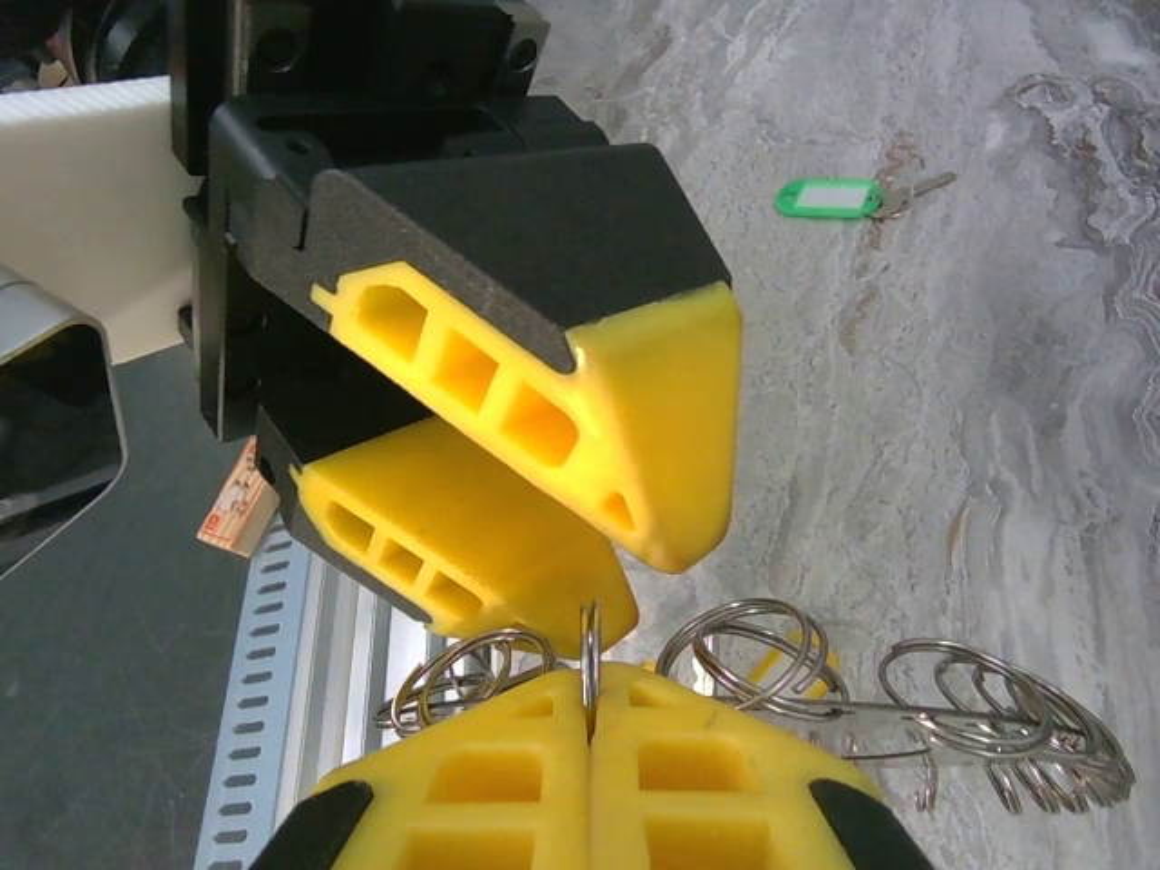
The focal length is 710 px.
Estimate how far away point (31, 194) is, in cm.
9.9
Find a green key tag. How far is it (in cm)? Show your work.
Pixel: (807, 198)
Endpoints: (776, 198), (881, 198)
Apparent size = 881 - 776 = 105 px
Real size ≈ 4.8 cm
Distance = focal length · real size / apparent size = 710 · 4.8 / 105 = 32.5 cm
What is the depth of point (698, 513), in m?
0.098
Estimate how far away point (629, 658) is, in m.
0.265
